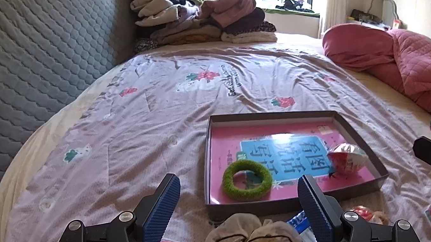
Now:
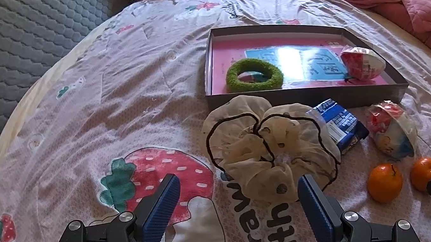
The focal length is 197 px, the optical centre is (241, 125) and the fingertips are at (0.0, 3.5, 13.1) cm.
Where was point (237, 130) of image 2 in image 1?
out of view
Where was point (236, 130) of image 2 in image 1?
out of view
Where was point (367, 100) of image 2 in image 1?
[346, 195]
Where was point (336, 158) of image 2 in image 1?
out of view
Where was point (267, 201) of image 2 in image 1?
out of view
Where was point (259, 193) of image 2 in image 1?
out of view
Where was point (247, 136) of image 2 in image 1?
out of view
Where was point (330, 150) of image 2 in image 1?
out of view
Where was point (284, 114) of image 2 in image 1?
[266, 236]
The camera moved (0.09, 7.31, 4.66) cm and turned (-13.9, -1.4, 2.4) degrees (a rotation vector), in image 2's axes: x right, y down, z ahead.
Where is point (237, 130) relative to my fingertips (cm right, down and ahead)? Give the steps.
Same point in image 1: out of view, so can't triangulate
Depth by eye ≈ 14.5 cm
Right of the camera = (x − centre x) × depth ÷ focal length = (237 − 241) × 14.5 ÷ 197 = -0.3 cm
Down from the camera = (y − centre y) × depth ÷ focal length = (130 − 125) × 14.5 ÷ 197 = 0.4 cm
From the fingertips = (right, down, depth) − fingertips = (-0.3, 0.4, 14.5) − (0.0, 3.5, 13.1) = (-0.3, -3.1, 1.4) cm
If I closed now, would that point be between the fingertips? no
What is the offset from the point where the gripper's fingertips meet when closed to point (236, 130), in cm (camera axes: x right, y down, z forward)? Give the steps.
Same point in image 1: out of view, so can't triangulate
Depth by eye ≈ 14.5 cm
Right of the camera = (x − centre x) × depth ÷ focal length = (236 − 241) × 14.5 ÷ 197 = -0.4 cm
Down from the camera = (y − centre y) × depth ÷ focal length = (130 − 125) × 14.5 ÷ 197 = 0.4 cm
From the fingertips = (right, down, depth) − fingertips = (-0.4, 0.4, 14.5) − (0.0, 3.5, 13.1) = (-0.4, -3.1, 1.4) cm
If I closed now, would that point be between the fingertips? no
